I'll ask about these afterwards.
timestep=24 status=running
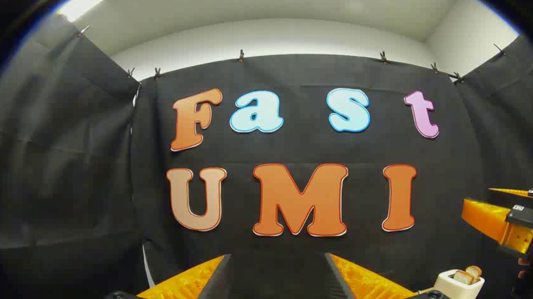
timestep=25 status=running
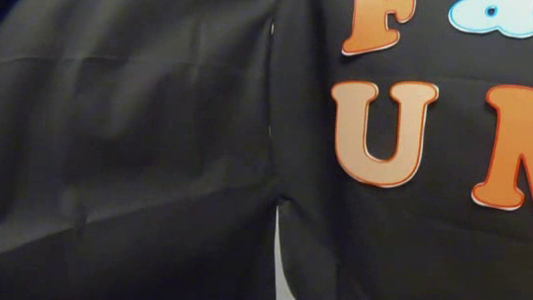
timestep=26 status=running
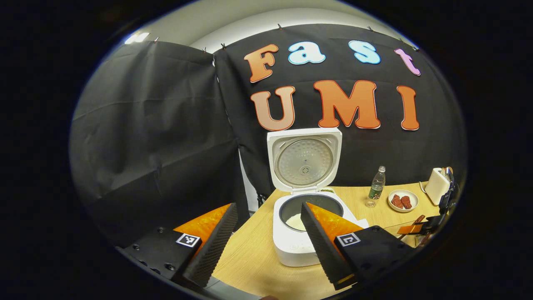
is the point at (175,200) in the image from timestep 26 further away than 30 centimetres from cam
Yes.
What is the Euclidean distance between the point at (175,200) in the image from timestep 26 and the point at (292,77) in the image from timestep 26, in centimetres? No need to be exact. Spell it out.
One hundred five centimetres.
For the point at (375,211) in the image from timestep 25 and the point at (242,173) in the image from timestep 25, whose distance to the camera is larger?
The point at (242,173) in the image from timestep 25.
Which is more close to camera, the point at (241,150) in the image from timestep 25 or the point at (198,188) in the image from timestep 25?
The point at (198,188) in the image from timestep 25.
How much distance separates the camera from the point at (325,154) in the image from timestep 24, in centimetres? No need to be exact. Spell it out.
Seventy-six centimetres.
